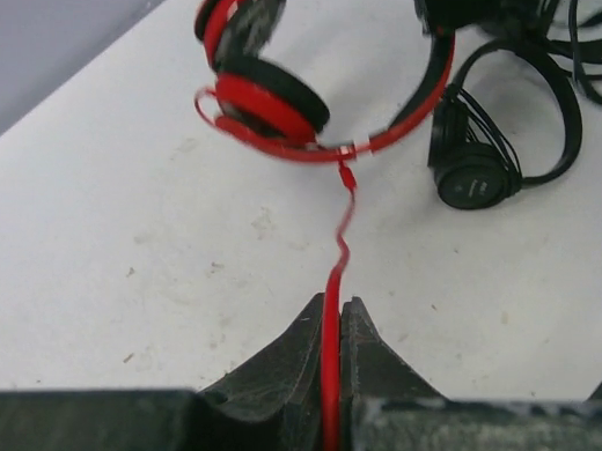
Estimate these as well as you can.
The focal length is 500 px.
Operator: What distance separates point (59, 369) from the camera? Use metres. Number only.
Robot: 0.536
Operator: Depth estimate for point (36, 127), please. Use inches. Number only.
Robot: 26.5
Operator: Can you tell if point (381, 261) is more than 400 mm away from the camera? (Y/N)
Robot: Y
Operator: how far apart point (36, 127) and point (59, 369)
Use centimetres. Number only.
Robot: 31.4
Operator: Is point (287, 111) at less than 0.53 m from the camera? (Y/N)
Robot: Y
